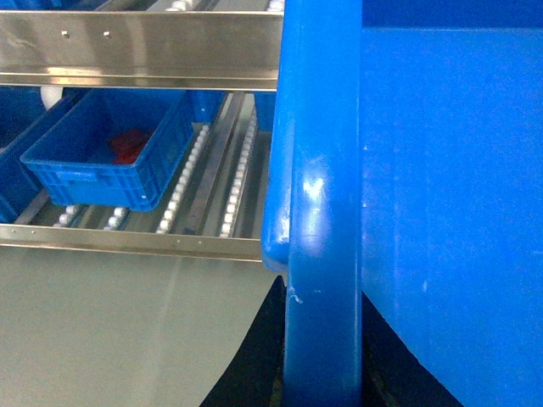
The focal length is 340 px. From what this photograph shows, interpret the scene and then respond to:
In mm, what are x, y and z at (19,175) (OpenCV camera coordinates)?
(-721, -97, 937)

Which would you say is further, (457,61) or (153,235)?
(153,235)

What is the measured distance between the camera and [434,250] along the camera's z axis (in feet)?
0.761

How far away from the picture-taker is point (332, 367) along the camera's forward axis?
64mm

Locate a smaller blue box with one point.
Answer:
(111, 162)

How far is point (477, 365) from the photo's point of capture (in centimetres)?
21.1

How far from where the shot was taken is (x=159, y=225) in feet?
3.018

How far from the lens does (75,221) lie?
38.29 inches

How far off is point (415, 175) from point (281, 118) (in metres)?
0.184

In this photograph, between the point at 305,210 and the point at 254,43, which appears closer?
the point at 305,210

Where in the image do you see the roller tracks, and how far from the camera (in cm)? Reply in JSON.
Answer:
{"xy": [238, 178], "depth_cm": 104.0}

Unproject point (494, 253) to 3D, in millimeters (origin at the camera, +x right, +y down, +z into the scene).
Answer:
(146, 29, 232)

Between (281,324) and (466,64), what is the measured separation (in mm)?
257

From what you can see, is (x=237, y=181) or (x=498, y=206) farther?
(x=237, y=181)

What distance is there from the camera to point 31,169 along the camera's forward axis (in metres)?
0.880

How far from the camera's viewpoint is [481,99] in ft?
0.815

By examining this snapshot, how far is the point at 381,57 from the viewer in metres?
0.250

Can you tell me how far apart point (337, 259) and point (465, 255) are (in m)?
0.202

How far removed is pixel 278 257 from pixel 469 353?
0.195m
